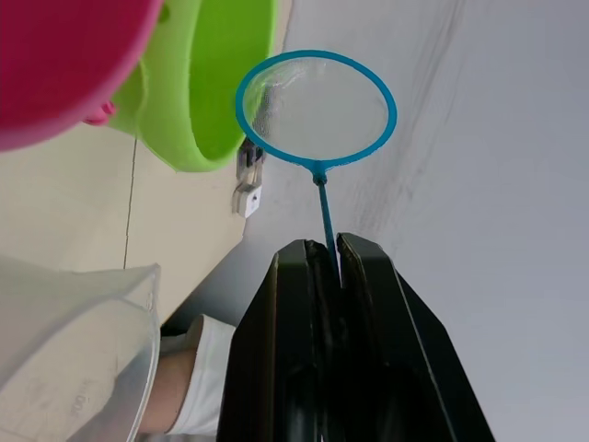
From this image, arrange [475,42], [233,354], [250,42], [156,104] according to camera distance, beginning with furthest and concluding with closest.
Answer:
[475,42]
[250,42]
[156,104]
[233,354]

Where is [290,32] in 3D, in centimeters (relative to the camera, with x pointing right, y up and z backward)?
(-0.7, 29.4, -56.6)

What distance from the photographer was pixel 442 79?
0.54m

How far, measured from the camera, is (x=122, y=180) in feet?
0.95

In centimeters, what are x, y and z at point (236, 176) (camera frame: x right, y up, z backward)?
(-8.9, 6.5, -55.3)

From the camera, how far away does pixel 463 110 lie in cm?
55.0

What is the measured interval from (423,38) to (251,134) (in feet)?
1.57

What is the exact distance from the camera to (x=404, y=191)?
2.039ft

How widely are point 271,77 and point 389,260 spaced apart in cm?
12.8

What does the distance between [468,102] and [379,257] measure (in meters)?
0.56

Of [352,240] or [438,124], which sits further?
[438,124]

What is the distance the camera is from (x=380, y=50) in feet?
1.79

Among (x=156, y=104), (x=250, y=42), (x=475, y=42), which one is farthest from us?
(x=475, y=42)

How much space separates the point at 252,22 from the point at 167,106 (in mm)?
104

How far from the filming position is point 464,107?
54.8 cm

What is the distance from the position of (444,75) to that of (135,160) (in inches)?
18.23

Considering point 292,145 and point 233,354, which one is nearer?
point 233,354

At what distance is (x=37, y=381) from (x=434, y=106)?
0.58m

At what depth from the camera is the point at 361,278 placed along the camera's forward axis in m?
0.07

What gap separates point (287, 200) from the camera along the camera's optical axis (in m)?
0.66

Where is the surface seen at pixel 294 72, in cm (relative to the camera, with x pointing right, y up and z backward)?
(0.0, 7.2, -17.7)

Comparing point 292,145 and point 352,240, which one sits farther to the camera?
point 292,145

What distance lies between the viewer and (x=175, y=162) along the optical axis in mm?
183
